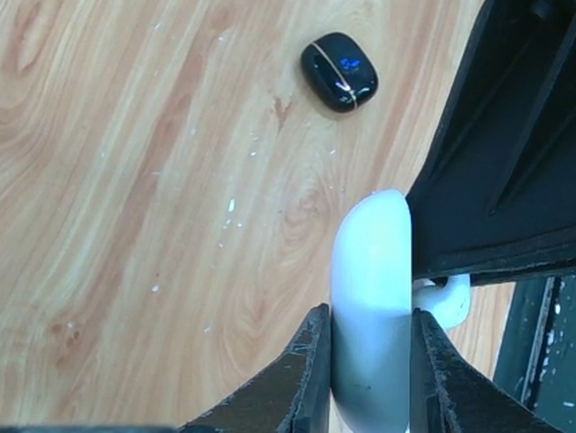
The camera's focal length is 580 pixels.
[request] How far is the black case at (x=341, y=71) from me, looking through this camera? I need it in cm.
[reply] 39.7
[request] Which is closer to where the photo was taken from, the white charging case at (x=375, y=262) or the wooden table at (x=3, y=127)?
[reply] white charging case
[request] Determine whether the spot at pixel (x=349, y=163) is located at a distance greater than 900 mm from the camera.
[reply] no
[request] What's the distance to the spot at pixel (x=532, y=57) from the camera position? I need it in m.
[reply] 0.122
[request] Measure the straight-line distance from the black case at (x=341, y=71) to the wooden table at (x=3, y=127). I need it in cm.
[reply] 21.0
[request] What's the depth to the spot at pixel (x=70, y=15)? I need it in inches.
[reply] 15.7
